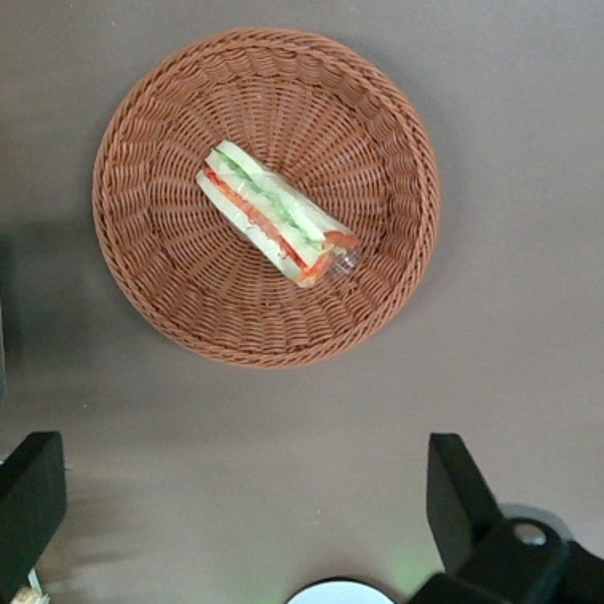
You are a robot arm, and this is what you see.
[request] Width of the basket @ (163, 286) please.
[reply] 293 millimetres
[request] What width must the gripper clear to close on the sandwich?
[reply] 54 millimetres
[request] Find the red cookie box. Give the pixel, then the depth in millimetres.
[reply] not in frame
